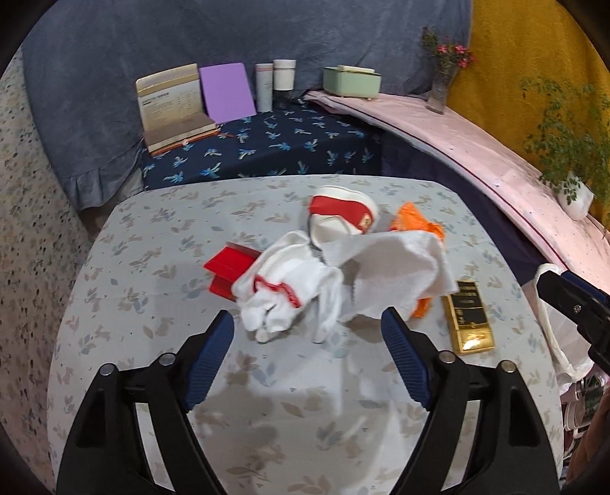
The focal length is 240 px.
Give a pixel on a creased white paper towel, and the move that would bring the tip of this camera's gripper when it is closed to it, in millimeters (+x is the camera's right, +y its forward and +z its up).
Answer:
(397, 267), offset (76, 54, 18)

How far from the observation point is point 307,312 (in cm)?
22.3

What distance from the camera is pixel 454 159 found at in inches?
17.50

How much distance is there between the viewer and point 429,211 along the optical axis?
344 millimetres

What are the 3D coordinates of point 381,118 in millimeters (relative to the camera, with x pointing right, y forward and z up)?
(221, 583, 374)

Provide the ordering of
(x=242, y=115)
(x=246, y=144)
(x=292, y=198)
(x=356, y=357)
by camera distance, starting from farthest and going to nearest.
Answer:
(x=242, y=115)
(x=246, y=144)
(x=292, y=198)
(x=356, y=357)

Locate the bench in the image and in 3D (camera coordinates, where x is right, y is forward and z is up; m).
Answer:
[153,305], at (-0.169, 0.214, -0.064)

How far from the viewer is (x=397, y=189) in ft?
1.245

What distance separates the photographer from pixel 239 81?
0.636 m

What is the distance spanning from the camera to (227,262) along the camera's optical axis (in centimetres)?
21.3

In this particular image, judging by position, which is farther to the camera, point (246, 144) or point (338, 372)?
point (246, 144)

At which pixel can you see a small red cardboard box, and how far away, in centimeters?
(229, 267), 20.9 centimeters

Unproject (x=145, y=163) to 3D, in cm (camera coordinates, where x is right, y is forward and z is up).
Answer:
(-41.6, 47.9, 21.9)

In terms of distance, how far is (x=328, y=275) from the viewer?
0.709ft

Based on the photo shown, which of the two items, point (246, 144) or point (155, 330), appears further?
point (246, 144)

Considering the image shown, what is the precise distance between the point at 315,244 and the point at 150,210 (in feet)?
0.919

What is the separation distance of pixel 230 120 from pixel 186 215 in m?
0.512

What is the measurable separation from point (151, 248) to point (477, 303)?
0.421m

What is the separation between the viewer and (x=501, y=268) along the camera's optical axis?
269mm

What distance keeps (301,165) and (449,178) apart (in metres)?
0.439
